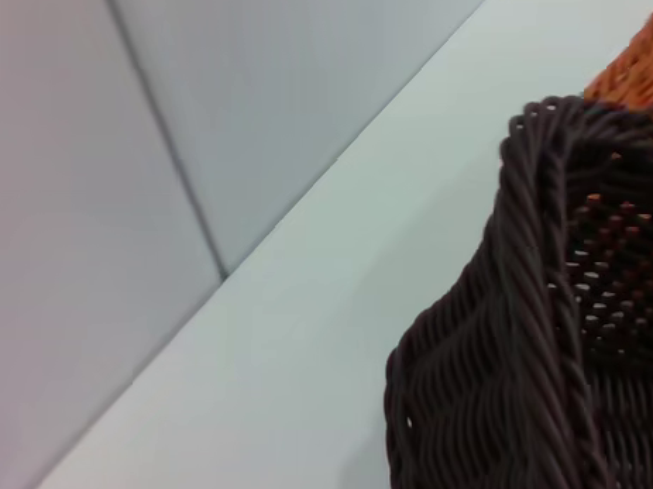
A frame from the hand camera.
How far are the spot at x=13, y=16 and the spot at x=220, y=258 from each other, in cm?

around 21.7 cm

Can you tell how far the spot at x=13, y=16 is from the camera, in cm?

around 35.3 cm

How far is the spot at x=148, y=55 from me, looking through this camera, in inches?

around 16.6 in

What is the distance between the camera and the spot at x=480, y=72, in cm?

around 64.0 cm

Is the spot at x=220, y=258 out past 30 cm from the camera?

yes

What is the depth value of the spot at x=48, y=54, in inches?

around 14.7 in

